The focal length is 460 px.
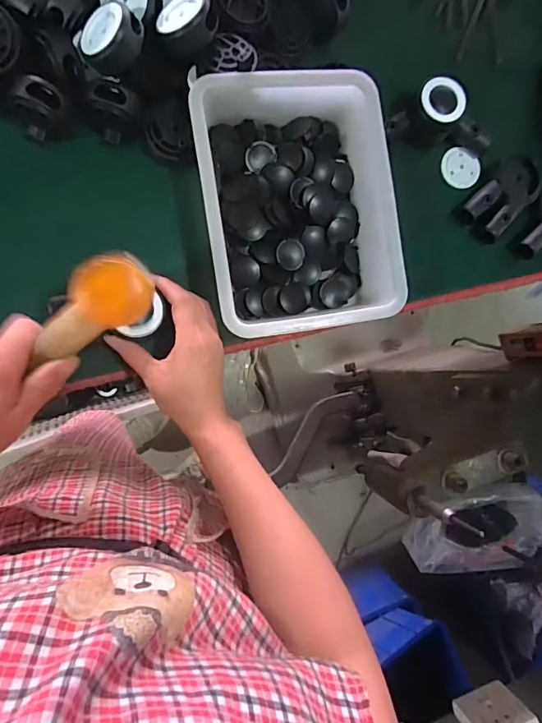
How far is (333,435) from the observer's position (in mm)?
1257

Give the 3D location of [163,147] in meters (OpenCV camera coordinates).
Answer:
(-0.101, -0.202, 0.435)

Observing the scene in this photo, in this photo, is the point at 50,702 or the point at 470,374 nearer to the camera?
the point at 50,702

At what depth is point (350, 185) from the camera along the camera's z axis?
47.5cm

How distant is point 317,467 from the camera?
1290 millimetres

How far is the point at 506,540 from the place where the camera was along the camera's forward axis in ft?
2.006

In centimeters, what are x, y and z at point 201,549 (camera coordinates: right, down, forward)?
(-6.1, 16.5, 40.5)

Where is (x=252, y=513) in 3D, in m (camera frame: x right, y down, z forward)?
(-0.015, 0.127, 0.386)

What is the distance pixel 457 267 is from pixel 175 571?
43.2 cm

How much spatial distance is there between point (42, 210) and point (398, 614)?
1.157 metres

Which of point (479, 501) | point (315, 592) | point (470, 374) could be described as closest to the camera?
point (315, 592)

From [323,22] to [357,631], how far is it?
57.3 cm

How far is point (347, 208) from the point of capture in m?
0.489

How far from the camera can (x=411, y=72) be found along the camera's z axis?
0.515 meters

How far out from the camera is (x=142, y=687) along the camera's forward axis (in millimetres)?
200

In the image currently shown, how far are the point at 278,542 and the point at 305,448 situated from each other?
871 mm

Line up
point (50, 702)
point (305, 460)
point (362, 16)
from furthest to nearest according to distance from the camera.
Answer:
point (305, 460)
point (362, 16)
point (50, 702)

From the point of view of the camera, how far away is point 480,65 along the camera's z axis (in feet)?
1.716

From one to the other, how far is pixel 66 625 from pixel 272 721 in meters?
0.101

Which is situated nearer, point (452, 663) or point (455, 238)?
point (455, 238)

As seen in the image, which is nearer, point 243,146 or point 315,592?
point 315,592

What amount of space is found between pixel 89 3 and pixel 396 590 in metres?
1.337

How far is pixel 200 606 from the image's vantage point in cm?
26.0
